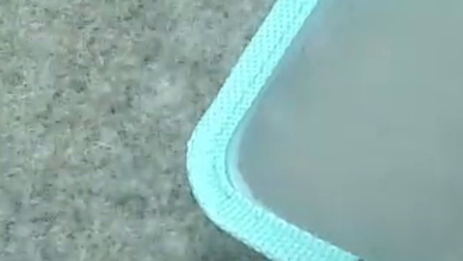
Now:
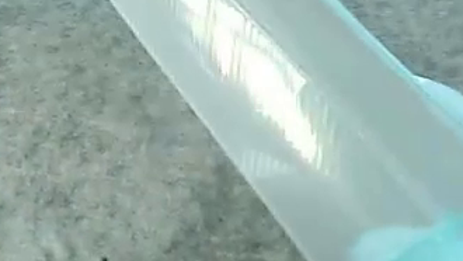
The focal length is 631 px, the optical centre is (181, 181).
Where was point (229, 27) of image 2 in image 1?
out of view
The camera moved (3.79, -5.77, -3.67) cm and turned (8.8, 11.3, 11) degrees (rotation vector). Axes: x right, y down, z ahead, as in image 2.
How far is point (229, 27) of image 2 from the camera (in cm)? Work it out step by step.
Same point in image 1: out of view, so can't triangulate
Depth ≈ 14.5 cm
